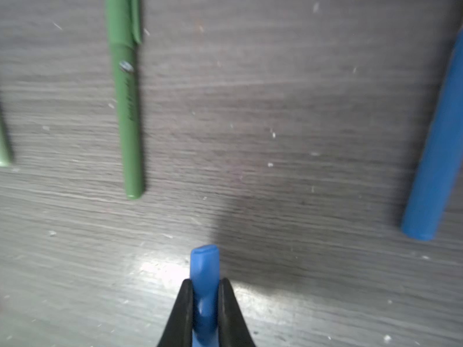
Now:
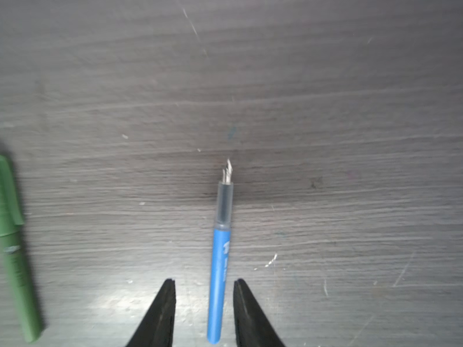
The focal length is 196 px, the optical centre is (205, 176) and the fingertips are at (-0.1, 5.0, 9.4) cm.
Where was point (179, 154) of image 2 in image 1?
out of view
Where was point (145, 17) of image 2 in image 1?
out of view
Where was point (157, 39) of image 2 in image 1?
out of view
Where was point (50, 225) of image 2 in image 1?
[172, 47]
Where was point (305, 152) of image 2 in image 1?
out of view
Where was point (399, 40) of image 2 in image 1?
out of view
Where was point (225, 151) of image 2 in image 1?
out of view
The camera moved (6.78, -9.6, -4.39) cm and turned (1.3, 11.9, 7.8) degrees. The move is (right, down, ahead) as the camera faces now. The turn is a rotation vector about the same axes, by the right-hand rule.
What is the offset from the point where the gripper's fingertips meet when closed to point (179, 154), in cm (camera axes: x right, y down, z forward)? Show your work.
Same point in image 1: out of view, so can't triangulate
Estimated depth ≈ 14.0 cm
Right of the camera = (x − centre x) × depth / focal length = (179 − 205) × 14.0 / 196 = -1.9 cm
Down from the camera = (y − centre y) × depth / focal length = (154 − 176) × 14.0 / 196 = -1.6 cm
Offset = (right, down, depth) − fingertips = (-1.9, -1.6, 14.0) − (-0.1, 5.0, 9.4) = (-1.8, -6.6, 4.6) cm
Between the fingers? no
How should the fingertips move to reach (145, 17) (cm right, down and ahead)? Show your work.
Same point in image 1: out of view, so can't triangulate
Estimated depth ≈ 13.4 cm
Right of the camera ≈ -4.1 cm
Down from the camera ≈ -10.3 cm
Offset = (right, down, depth) − fingertips = (-4.1, -10.3, 13.4) − (-0.1, 5.0, 9.4) = (-4.0, -15.3, 4.0) cm
Between the fingers? no
